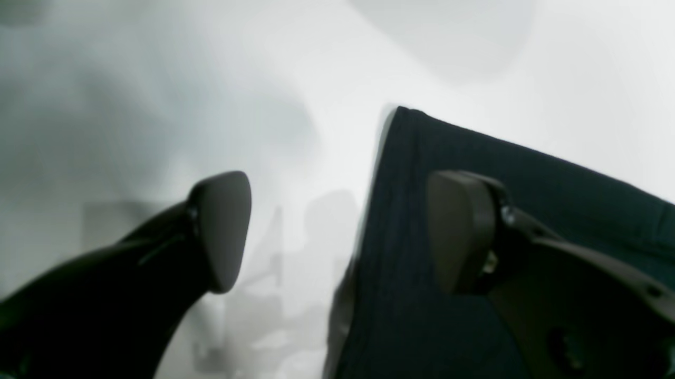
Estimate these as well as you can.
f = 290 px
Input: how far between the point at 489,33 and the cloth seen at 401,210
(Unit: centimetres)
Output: 13.0 cm.
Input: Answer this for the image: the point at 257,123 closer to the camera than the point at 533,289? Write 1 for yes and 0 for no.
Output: 0
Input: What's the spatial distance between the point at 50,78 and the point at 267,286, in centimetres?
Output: 17.0 cm.
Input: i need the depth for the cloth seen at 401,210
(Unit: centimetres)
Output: 18.1 cm.
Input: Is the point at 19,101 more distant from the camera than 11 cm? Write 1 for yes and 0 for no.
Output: 1
